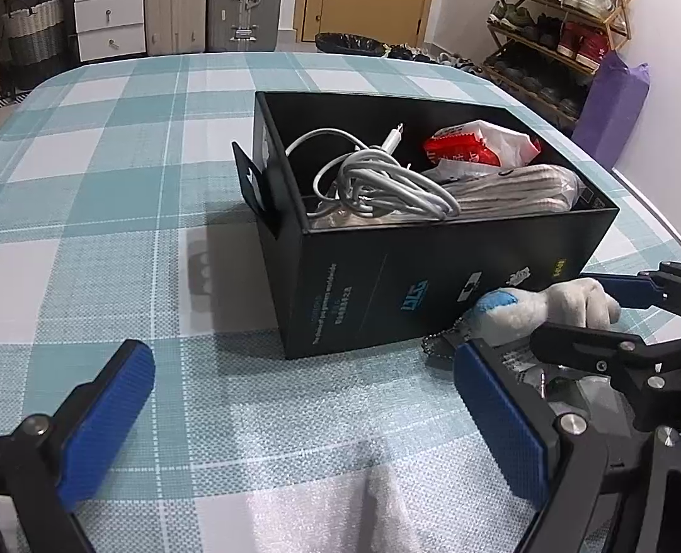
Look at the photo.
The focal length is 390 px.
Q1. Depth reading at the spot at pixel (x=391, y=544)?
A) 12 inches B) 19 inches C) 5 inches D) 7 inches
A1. C

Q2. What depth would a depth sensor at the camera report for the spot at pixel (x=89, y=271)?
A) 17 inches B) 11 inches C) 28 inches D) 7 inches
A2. D

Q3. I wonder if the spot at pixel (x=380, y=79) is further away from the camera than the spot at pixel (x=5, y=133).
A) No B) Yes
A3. B

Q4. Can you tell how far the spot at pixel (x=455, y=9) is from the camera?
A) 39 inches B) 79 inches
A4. B

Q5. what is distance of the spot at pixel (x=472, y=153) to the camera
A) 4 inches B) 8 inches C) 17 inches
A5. B

